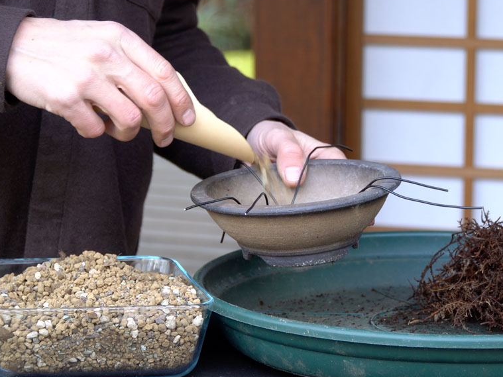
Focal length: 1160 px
- Say the depth of the white paper panel at pixel <415, 8>. Reply in plain English.
- Measured from the camera, the white paper panel at pixel <415, 8> is 2.36 meters away.
- Estimate how far from the lens the brown unglazed pot at pixel <302, 219> is. Reply in plain English.
- The camera depth at the brown unglazed pot at pixel <302, 219> is 0.96 meters.
